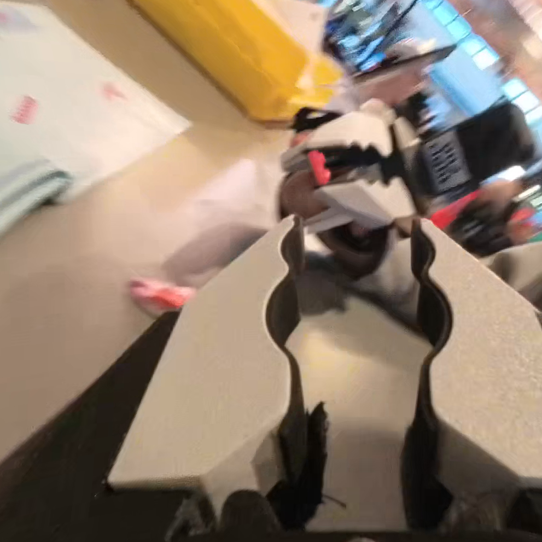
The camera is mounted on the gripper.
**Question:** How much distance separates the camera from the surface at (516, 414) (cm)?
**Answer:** About 6.5 cm

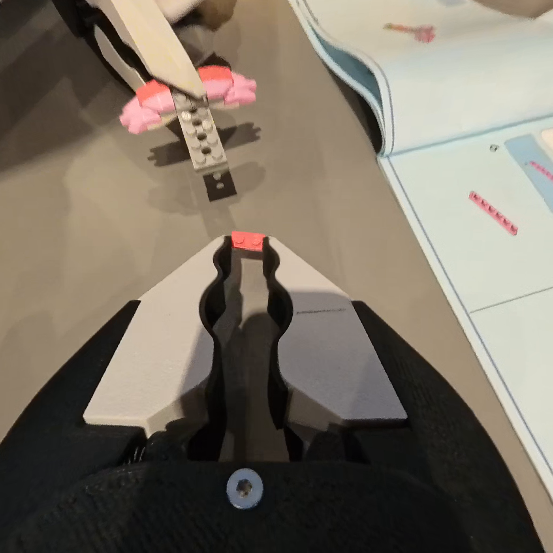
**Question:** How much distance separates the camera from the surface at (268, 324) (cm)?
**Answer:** About 16.3 cm

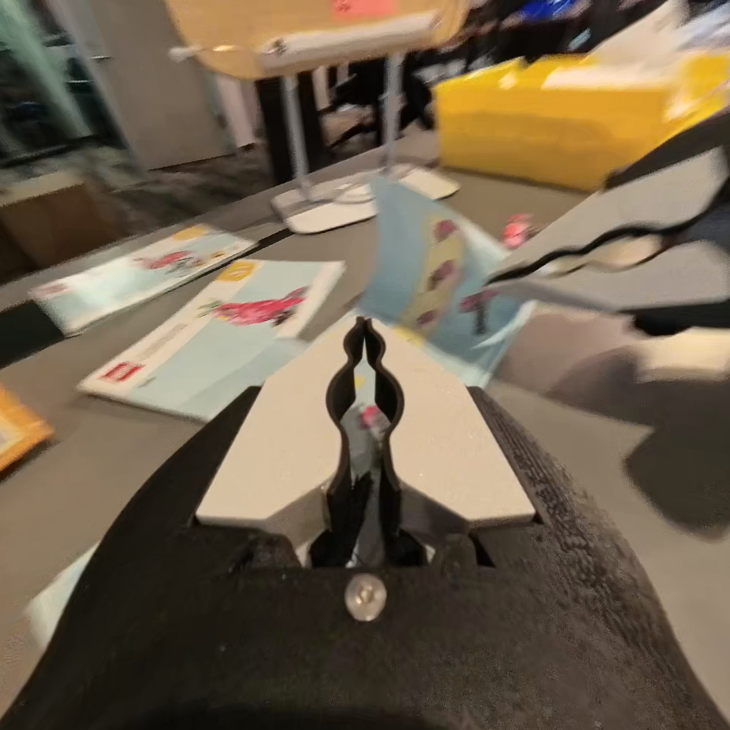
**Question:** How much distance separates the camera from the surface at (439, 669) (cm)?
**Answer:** About 4.4 cm

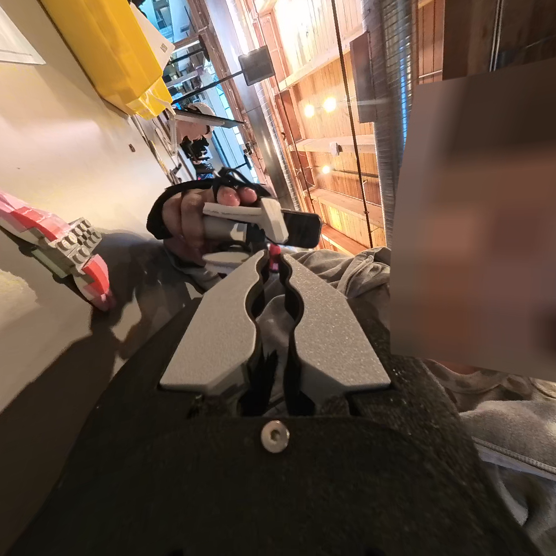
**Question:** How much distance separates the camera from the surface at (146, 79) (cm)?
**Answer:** About 36.7 cm

